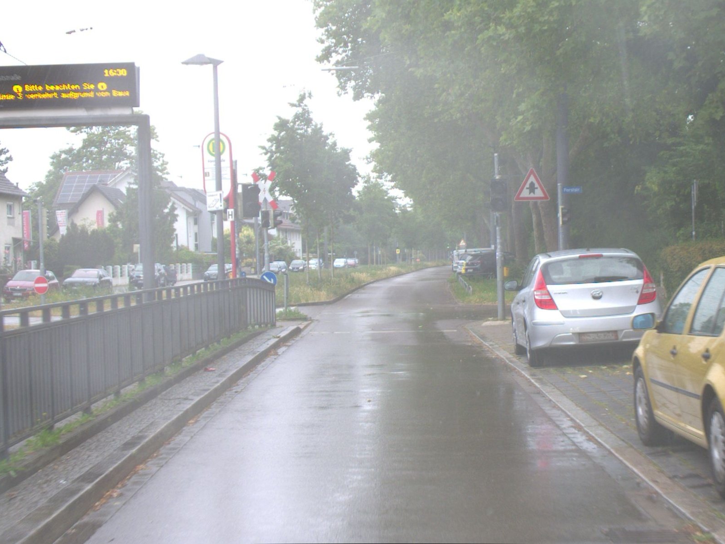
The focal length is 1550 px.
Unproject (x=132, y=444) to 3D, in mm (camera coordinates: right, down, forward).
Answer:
(-1770, 1315, 11976)

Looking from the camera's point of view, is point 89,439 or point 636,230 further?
point 636,230

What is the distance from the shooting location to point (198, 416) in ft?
46.4

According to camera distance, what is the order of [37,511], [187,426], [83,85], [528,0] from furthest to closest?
1. [528,0]
2. [83,85]
3. [187,426]
4. [37,511]

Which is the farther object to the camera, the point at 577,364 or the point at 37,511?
the point at 577,364

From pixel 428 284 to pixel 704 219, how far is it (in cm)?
1774

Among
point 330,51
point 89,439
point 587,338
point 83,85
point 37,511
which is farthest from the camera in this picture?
point 330,51

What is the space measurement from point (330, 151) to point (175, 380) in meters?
39.7

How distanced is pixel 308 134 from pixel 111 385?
42.7 metres

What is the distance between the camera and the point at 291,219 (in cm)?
4972

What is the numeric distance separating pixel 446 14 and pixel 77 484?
20.5 metres

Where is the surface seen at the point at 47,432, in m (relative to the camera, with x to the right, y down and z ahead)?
(-2.13, 1.08, 10.52)

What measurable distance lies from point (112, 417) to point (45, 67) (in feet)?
17.0

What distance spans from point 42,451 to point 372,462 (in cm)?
238

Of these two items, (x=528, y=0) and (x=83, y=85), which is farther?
(x=528, y=0)

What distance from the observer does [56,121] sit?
54.7 ft

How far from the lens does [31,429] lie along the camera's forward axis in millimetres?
10174

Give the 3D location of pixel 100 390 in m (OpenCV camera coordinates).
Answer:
(-2.12, 0.95, 12.57)

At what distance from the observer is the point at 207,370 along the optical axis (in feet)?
61.2

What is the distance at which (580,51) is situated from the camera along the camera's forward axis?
82.3 ft

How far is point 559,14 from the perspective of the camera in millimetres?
24903

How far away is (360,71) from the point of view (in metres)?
53.6

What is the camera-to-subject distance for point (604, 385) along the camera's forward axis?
17219 mm
